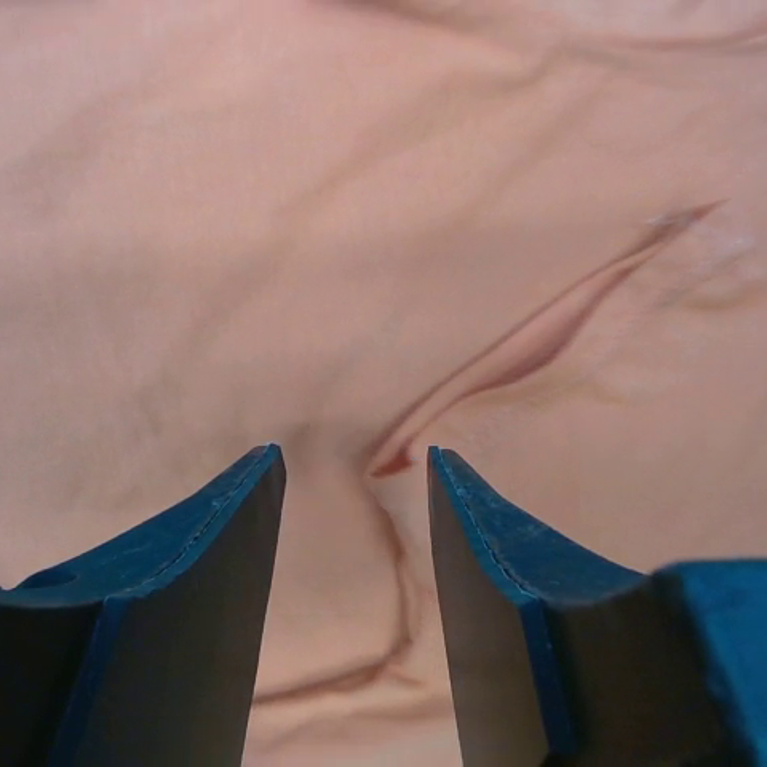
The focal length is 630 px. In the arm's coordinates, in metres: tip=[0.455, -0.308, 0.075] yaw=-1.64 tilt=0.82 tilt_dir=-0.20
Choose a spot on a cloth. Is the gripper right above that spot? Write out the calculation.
Cloth: pixel (560, 240)
Where the gripper would land: (337, 430)
Error right in the image ≈ 0.073 m
Error up in the image ≈ 0.061 m
Image right, in the arm's axes = (cos(yaw), sin(yaw)) = (cos(-1.64), sin(-1.64)) = (-0.069, -0.998)
Image up, in the arm's axes = (-sin(yaw), cos(yaw)) = (0.998, -0.069)
Move = error right × image right + error up × image up = 0.073 × (-0.069, -0.998) + 0.061 × (0.998, -0.069) = (0.056, -0.077) m
Goal = tip + move = (0.455, -0.308) + (0.056, -0.077) = (0.511, -0.385) m
Distance to move = √(0.056² + (-0.077)²) = 0.095 m
Lined up (within 0.02 m)? 0.095 ≥ 0.02, so no
